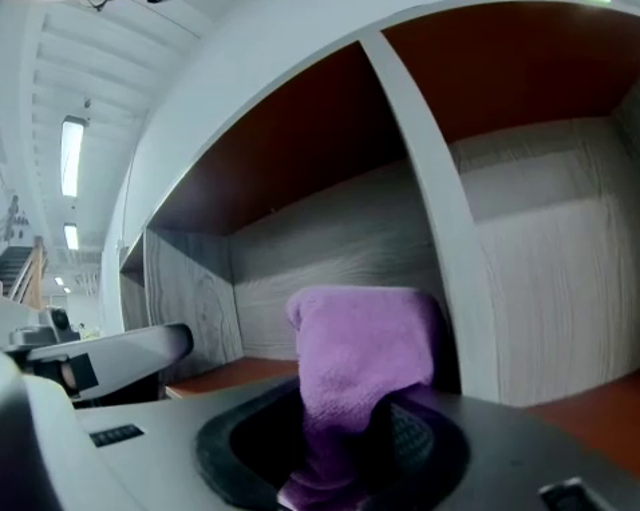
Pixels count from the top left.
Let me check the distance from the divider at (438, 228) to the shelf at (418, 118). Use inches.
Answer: about 1.8 inches
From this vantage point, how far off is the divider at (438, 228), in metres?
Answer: about 0.061 metres
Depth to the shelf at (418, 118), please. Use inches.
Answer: about 2.6 inches
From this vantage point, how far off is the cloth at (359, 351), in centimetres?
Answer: about 7.5 centimetres
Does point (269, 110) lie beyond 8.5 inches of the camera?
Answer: nope
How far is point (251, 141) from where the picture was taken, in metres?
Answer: about 0.144 metres
